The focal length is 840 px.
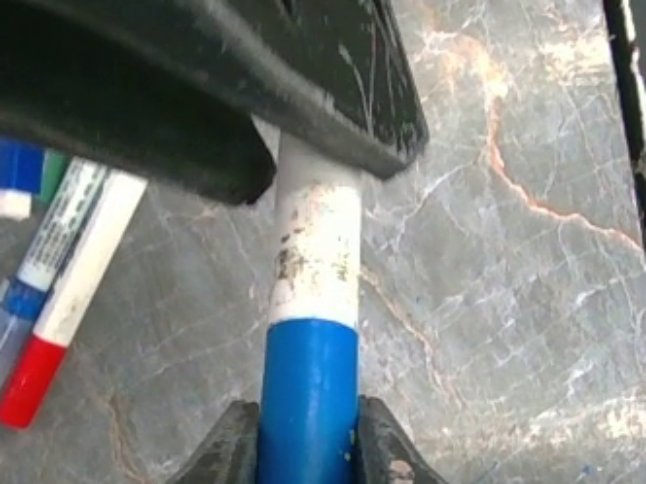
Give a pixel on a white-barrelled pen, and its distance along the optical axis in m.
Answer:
(318, 243), 0.133 m

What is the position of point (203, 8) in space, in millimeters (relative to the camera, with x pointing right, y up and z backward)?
(-13, 25, -92)

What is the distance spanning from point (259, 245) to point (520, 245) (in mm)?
90

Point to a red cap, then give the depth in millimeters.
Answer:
(34, 380), 266 millimeters

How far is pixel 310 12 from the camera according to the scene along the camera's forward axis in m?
0.118

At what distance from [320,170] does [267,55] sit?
0.034m

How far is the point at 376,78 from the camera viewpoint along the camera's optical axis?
0.131m

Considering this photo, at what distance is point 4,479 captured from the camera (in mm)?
271

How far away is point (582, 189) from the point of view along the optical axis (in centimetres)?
29.8

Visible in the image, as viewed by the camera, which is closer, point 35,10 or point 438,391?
point 35,10

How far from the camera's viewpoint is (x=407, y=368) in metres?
0.286

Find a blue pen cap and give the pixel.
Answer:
(306,411)

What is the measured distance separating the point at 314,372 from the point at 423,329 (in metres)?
0.167

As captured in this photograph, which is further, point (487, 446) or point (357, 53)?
point (487, 446)

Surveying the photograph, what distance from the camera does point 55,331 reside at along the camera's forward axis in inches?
10.49

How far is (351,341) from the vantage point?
0.427 feet

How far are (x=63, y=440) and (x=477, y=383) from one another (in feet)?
0.464

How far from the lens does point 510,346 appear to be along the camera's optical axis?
0.290 meters

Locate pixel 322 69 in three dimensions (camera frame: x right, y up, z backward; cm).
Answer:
(0.0, 2.4, -11.9)

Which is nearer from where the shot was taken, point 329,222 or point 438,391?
point 329,222
